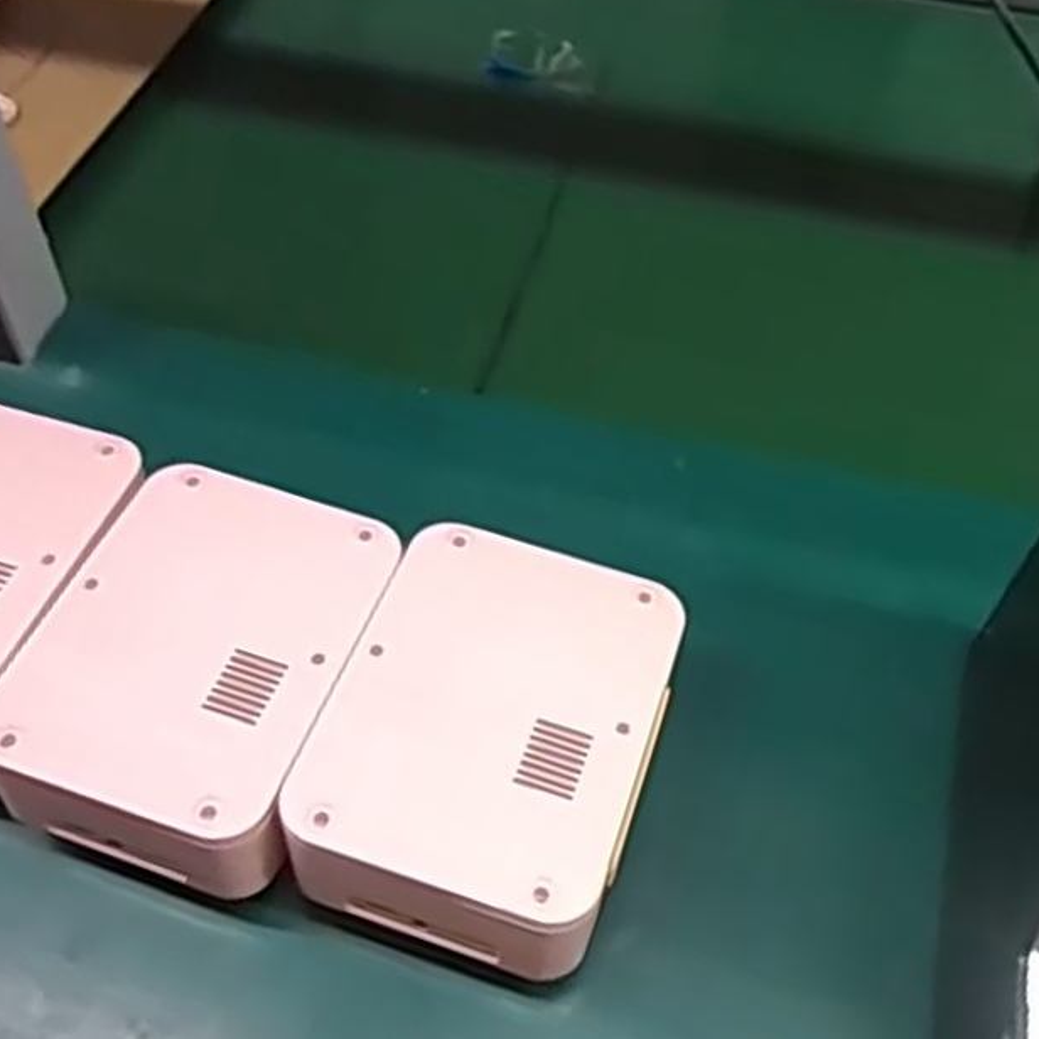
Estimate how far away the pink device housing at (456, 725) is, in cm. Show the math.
Edge pixels: (555, 551), (415, 939)
Actual span ≈ 13.5 cm
Span in pixels = √((555 − 415)² + (939 − 551)²) = 412 px
Focal length ≈ 1240 px
Depth = focal length × actual span ÷ span in pixels = 1240 × 13.5 ÷ 412 = 40.6 cm
